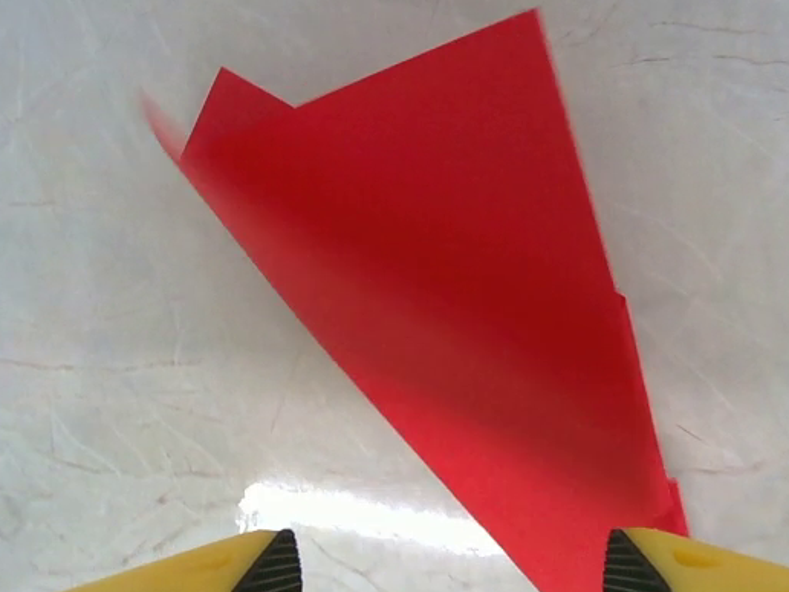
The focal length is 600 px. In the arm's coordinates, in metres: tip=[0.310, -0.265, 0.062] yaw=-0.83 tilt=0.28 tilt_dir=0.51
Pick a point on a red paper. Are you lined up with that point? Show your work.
Red paper: at (412, 208)
Spot straight below the gripper: (436, 453)
Offset right in the picture ≈ -0.004 m
Offset up in the picture ≈ 0.053 m
Picture right, in the arm's axes = (cos(yaw), sin(yaw)) = (cos(-0.83), sin(-0.83)) = (0.675, -0.738)
Picture up, in the arm's axes = (-sin(yaw), cos(yaw)) = (0.738, 0.675)
Move = offset right * picture right + offset up * picture up = -0.004 * (0.675, -0.738) + 0.053 * (0.738, 0.675) = (0.036, 0.039) m
Target = tip + move = (0.310, -0.265) + (0.036, 0.039) = (0.346, -0.226) m
Length of the move = sqrt(0.036^2 + 0.039^2) = 0.053 m
Lined up (within 0.02 m)? 0.053 >= 0.02, so no
